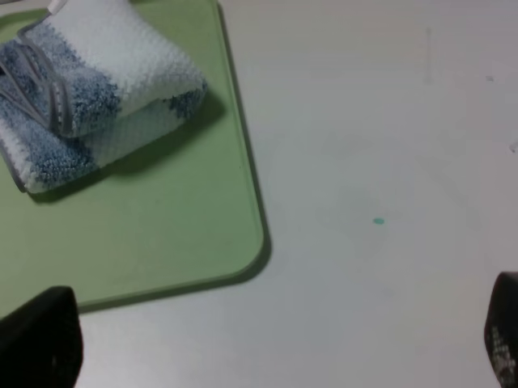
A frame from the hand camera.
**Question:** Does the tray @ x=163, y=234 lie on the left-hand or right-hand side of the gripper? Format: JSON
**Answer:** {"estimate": "left"}

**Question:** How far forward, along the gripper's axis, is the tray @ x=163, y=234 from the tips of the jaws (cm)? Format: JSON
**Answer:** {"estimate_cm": 25.3}

